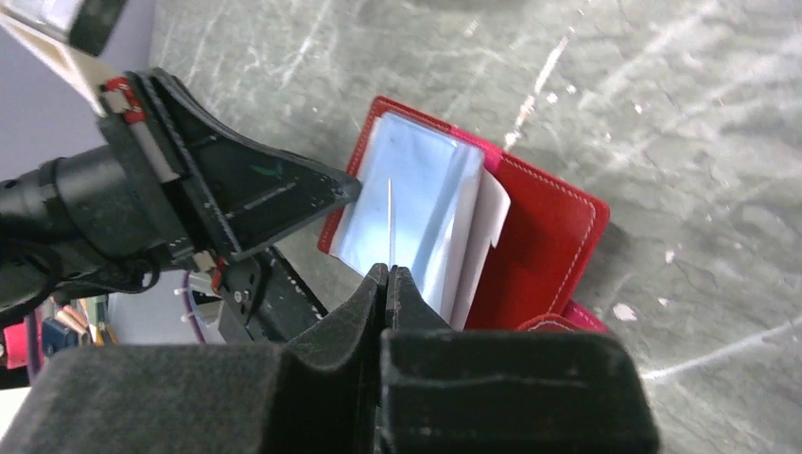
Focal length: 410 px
The Euclidean distance from the gripper fingertips to the card holder at pixel column 558, row 218 is 3.1 inches.
